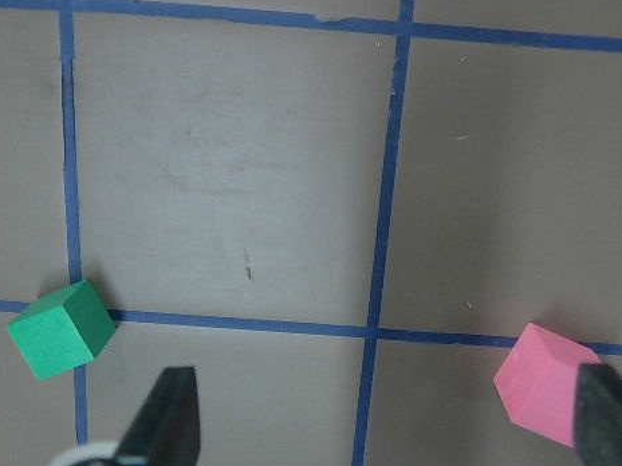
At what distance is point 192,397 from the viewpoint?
0.460ft

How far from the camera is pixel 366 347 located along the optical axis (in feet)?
1.683

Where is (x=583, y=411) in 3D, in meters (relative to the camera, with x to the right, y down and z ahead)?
(0.060, 0.040, 0.137)

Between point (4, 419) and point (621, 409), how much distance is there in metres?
0.552

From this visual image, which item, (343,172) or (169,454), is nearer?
(169,454)

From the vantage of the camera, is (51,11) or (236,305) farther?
(236,305)

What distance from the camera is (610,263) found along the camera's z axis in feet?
1.581

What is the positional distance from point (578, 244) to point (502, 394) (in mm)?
132

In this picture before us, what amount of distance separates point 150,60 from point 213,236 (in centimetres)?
13.7

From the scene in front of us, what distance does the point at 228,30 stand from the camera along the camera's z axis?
443mm

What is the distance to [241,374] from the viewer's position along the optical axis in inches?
20.71

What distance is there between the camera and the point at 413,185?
18.53 inches

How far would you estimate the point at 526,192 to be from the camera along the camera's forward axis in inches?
18.43

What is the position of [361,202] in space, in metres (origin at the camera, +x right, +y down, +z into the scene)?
(0.038, -0.023, 0.477)

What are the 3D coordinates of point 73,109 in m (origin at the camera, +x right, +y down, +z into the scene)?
(-0.173, -0.091, 0.465)

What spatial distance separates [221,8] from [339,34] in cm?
8.4

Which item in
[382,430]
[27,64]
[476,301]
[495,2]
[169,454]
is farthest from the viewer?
[382,430]

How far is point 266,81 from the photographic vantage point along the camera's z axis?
0.452 meters

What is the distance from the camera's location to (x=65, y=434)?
1.808 ft

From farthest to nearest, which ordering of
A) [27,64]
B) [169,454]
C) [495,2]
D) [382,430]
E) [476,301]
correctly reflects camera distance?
[382,430] → [476,301] → [27,64] → [495,2] → [169,454]

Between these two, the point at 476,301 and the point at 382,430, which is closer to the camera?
the point at 476,301

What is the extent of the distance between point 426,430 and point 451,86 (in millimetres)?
289

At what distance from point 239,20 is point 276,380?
0.287m
